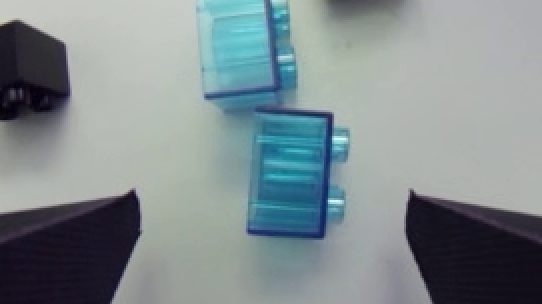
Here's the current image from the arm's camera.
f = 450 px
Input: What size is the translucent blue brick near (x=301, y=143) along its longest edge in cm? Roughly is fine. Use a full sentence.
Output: The estimate for the length of the translucent blue brick near (x=301, y=143) is 3 cm.
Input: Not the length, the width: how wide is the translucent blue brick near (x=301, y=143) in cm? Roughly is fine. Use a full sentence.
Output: Edge to edge, the translucent blue brick near (x=301, y=143) spans 2 cm.
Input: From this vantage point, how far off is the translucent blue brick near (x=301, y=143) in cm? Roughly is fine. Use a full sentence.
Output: The z-distance from the camera to the translucent blue brick near (x=301, y=143) is 11 cm.
